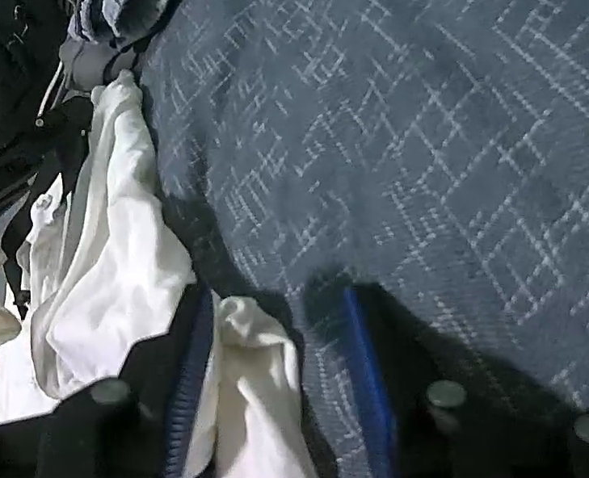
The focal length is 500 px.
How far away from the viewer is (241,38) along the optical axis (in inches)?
7.58

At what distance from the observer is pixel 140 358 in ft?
0.324

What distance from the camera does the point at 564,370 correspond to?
0.079 m

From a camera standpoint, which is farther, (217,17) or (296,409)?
(217,17)

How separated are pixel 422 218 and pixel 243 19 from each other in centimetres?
13.0

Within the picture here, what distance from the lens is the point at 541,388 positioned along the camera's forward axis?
82 millimetres

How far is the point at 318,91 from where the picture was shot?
149 millimetres

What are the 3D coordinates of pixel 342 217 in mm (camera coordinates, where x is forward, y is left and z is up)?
(136, -13, 6)

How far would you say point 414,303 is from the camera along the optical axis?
0.112m

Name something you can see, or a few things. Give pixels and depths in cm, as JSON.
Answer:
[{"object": "bed", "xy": [562, 23], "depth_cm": 8.5}]

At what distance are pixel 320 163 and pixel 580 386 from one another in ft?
0.316

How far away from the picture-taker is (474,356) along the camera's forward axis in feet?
0.317

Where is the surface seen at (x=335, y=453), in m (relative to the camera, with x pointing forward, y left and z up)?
(0.124, -0.011, -0.058)

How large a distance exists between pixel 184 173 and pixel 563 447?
173 mm

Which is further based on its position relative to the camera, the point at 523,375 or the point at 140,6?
the point at 140,6

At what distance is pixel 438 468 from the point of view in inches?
2.82

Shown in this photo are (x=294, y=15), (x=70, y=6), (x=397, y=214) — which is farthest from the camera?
(x=70, y=6)

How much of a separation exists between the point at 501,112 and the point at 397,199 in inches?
1.34
